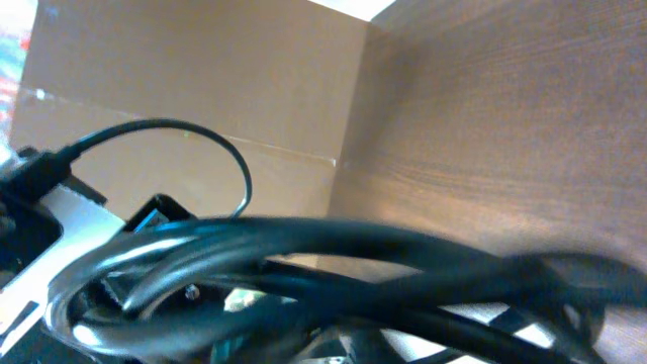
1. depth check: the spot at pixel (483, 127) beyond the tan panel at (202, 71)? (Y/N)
N
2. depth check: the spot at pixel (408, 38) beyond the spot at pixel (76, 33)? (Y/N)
N
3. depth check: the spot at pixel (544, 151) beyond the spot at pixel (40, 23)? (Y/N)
N
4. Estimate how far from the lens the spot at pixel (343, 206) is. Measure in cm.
about 86.1 cm
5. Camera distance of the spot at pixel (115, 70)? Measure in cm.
about 82.2 cm
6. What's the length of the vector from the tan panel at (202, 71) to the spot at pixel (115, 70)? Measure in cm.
about 21.1 cm
